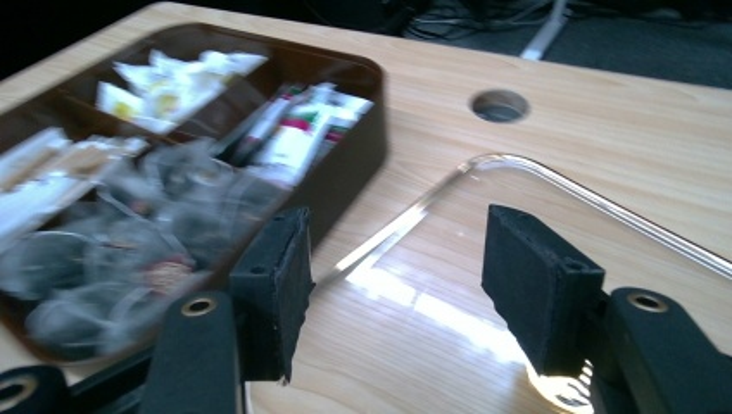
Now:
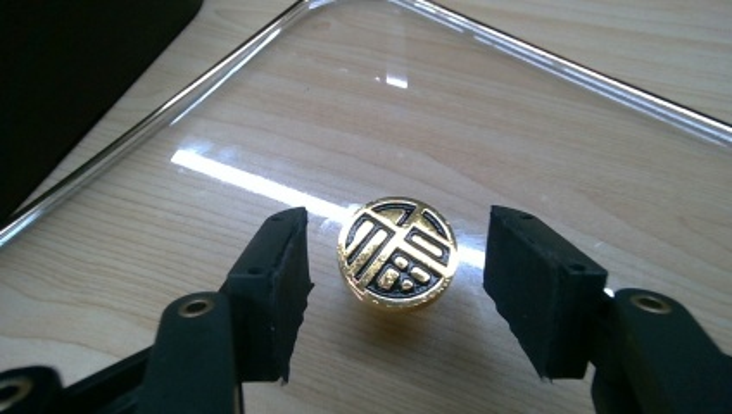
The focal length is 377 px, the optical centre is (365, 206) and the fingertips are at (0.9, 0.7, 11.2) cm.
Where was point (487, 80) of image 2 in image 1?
[610, 242]
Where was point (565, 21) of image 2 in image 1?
[669, 198]
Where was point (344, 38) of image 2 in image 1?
[495, 195]
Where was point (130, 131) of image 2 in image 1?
[351, 250]
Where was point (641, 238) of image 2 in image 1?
out of view
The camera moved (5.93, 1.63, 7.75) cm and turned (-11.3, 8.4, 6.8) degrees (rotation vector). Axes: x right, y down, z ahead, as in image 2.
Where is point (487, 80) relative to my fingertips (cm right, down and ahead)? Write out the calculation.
In image 1: (610, 242)
Lens distortion: small
Corrected for the turn = (610, 242) rotated by (11.3, -8.4, -6.8) degrees = (537, 143)
Disparity in y = 143 - 80 = 63 px
Pixels from centre = 143 - 206 = -63 px
Depth = (focal length * move down - pixels from centre * move ahead) / disparity = (377 * 1.63 - (-63) * 7.75) / 63 = (614.51 - (-488.25)) / 63 = 1102.76 / 63 = 17.5 cm
Right of the camera = (x - centre x) * depth / focal length = (487 - 365) * 17.5 / 377 = 5.7 cm
Down from the camera = (y - centre y) * depth / focal length = (80 - 206) * 17.5 / 377 = -5.8 cm
Offset = (right, down, depth) - fingertips = (5.7, -5.8, 17.5) - (0.9, 0.7, 11.2) = (4.8, -6.5, 6.3) cm
Is that point where the fingertips would close? no
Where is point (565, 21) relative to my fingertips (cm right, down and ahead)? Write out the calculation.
In image 1: (669, 198)
Lens distortion: small
Corrected for the turn = (669, 198) rotated by (11.3, -8.4, -6.8) degrees = (588, 96)
Disparity in y = 96 - 21 = 75 px
Pixels from centre = 96 - 206 = -110 px
Depth = (focal length * move down - pixels from centre * move ahead) / disparity = (377 * 1.63 - (-110) * 7.75) / 75 = (614.51 - (-852.5)) / 75 = 1467.01 / 75 = 19.6 cm
Right of the camera ~ 10.5 cm
Down from the camera ~ -9.8 cm
Offset = (right, down, depth) - fingertips = (10.5, -9.8, 19.6) - (0.9, 0.7, 11.2) = (9.6, -10.5, 8.4) cm
Is that point where the fingertips would close? no
